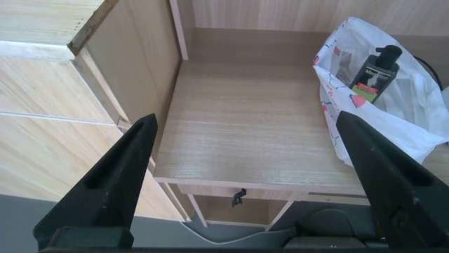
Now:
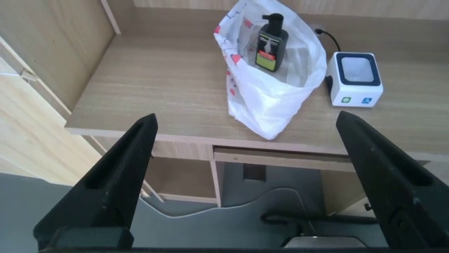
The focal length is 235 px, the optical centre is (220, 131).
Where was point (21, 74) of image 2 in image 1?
[118, 123]
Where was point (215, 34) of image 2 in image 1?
[316, 67]
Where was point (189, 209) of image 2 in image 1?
[234, 234]
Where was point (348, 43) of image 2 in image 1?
[442, 67]
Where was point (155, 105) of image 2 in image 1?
[250, 147]
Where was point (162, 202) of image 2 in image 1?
[205, 226]
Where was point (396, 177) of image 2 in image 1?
on the gripper
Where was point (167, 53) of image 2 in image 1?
[245, 83]
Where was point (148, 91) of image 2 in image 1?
[237, 130]
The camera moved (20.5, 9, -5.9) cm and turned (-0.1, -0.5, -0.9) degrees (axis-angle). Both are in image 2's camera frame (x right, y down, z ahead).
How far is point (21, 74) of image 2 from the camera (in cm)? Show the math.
In image 1: (118, 123)
Lens distortion: small
Without the rotation = (118, 123) rotated by (0.1, 0.5, 0.9) degrees = (121, 121)
Disparity in x = 121 - 21 = 100 px
Pixels from centre = 121 - 220 = -99 px
Depth = (focal length × move right - pixels from centre × move ahead) / disparity = (235 × 20.5 - (-99) × (-5.9)) / 100 = (4817.5 - 584.1) / 100 = 4233.4 / 100 = 42.3 cm
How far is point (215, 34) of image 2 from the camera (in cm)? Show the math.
In image 1: (316, 67)
Lens distortion: small
Without the rotation = (316, 67) rotated by (0.1, 0.5, 0.9) degrees = (319, 68)
Disparity in x = 319 - 215 = 104 px
Pixels from centre = 319 - 220 = 99 px
Depth = (focal length × move right - pixels from centre × move ahead) / disparity = (235 × 20.5 - 99 × (-5.9)) / 104 = (4817.5 - (-584.1)) / 104 = 5401.6 / 104 = 51.9 cm
